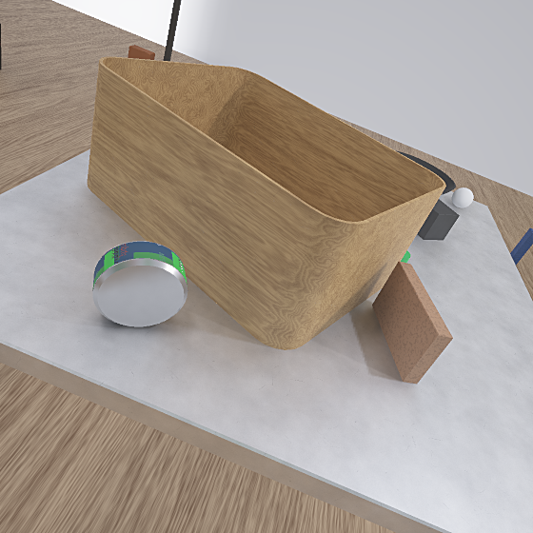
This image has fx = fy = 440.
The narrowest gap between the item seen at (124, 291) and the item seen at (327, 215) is 1.9 inches.
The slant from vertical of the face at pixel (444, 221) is 0°.
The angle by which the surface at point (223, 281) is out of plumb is 0°.
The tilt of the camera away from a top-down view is 56°.
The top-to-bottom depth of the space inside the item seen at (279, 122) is 6.3 inches.
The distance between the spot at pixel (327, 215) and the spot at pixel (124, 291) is 7.6 inches.
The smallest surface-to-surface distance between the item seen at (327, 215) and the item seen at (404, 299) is 0.4 inches.
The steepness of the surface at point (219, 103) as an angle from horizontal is 90°.
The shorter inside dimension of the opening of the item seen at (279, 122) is 11.2 inches.
